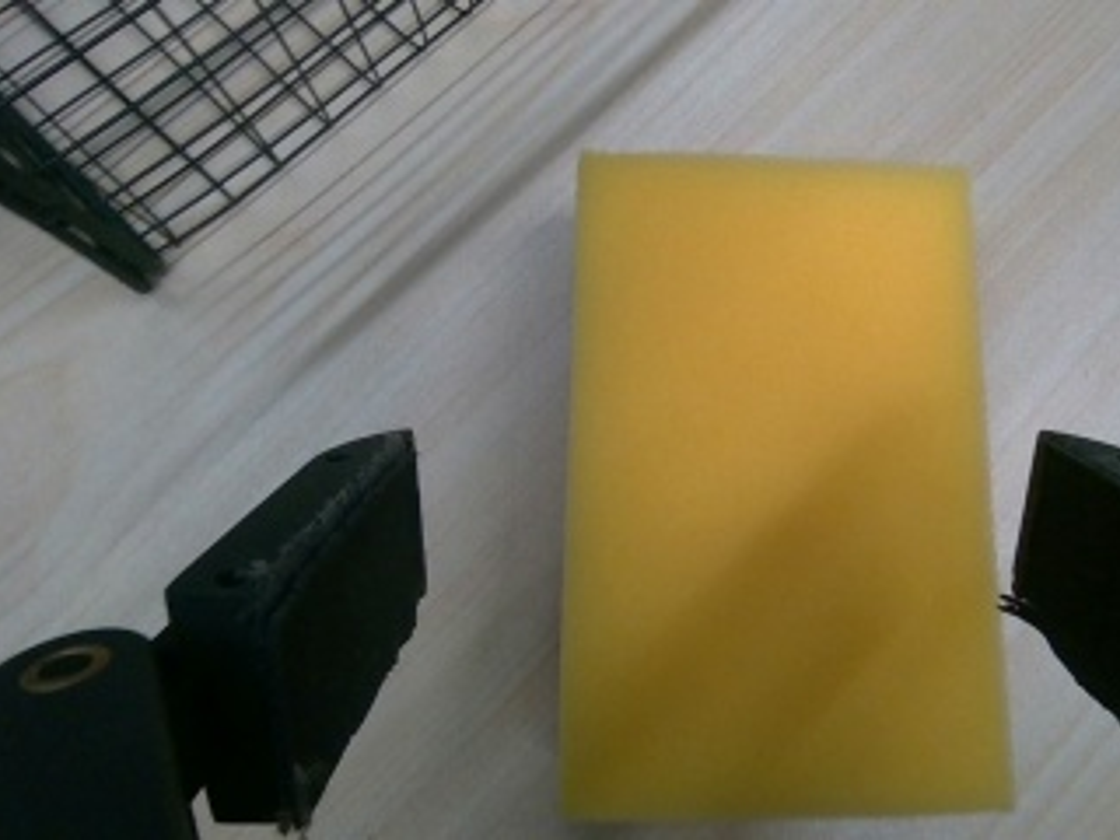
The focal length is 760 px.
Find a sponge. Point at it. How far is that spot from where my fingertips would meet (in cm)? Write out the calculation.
Where the fingertips would meet: pixel (719, 470), depth ≈ 11.4 cm
Sponge: pixel (778, 474), depth ≈ 12.2 cm
Ahead = object depth − fingertip depth = 12.2 − 11.4 = 0.8 cm
Right of the fingertips ≈ 1.0 cm
Down from the fingertips ≈ 0.1 cm
Total distance = √(ahead² + right² + down²) = √(0.8² + 1.0² + 0.1²) = 1.3 cm
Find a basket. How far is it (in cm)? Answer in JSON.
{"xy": [50, 194], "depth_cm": 11.7}
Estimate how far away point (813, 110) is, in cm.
16.7
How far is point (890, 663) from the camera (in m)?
0.12
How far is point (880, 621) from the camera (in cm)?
11.9
